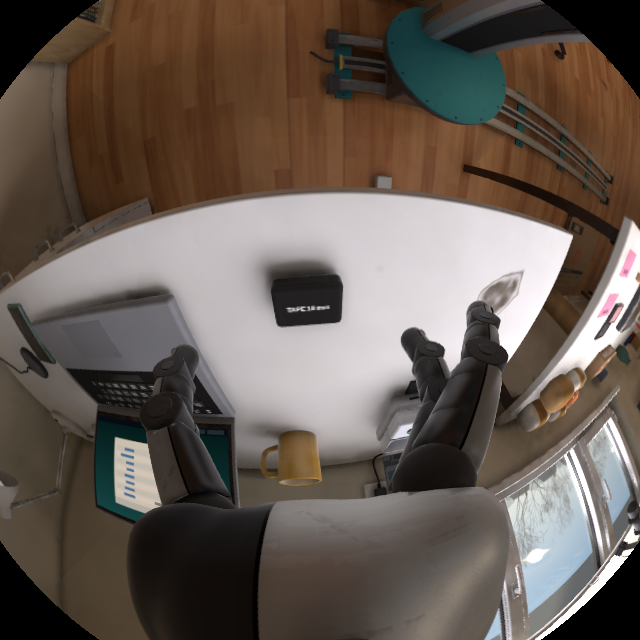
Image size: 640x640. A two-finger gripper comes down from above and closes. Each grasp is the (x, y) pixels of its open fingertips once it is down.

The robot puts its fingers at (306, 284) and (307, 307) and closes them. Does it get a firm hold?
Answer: No

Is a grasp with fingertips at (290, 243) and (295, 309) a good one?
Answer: No

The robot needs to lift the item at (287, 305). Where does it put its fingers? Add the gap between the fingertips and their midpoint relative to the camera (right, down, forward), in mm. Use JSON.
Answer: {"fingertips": [[301, 253], [312, 330]], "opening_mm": 84, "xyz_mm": [-11, -21, 207]}

